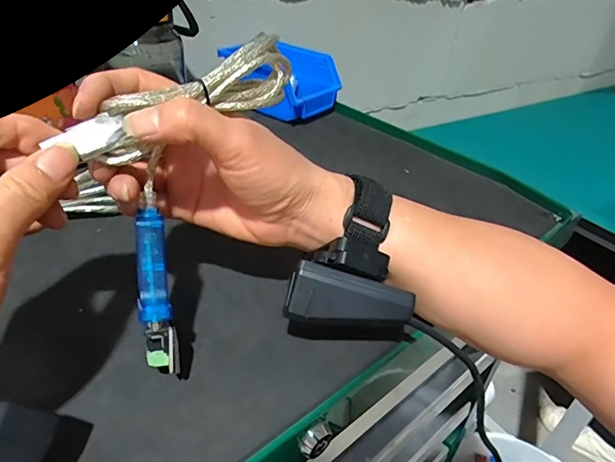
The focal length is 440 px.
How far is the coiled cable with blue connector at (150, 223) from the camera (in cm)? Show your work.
Endpoints: (49, 139), (179, 374)
True size ~ 15.0 cm
Size in the image = sqrt((179 - 49)**2 + (374 - 139)**2) = 269 px
Depth = focal length * true size / size in the image = 440 * 15.0 / 269 = 24.5 cm
